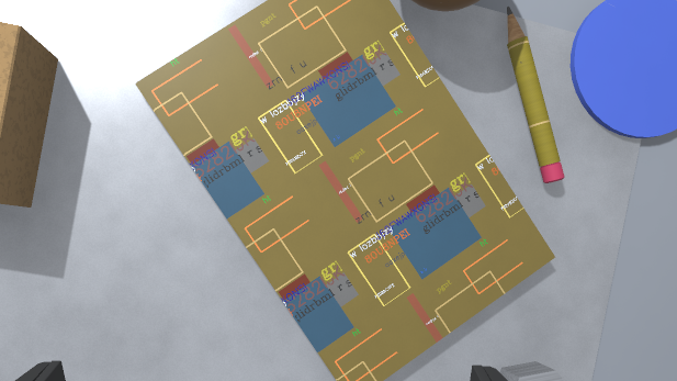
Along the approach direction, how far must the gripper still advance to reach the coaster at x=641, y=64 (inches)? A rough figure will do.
9

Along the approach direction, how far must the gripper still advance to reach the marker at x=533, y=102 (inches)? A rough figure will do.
8

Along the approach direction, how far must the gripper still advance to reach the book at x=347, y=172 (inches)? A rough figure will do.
7

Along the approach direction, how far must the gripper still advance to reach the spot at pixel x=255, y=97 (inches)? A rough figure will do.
8

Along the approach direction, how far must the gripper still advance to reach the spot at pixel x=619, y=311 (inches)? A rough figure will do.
7

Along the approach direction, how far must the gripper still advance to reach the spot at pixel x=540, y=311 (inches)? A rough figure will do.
7

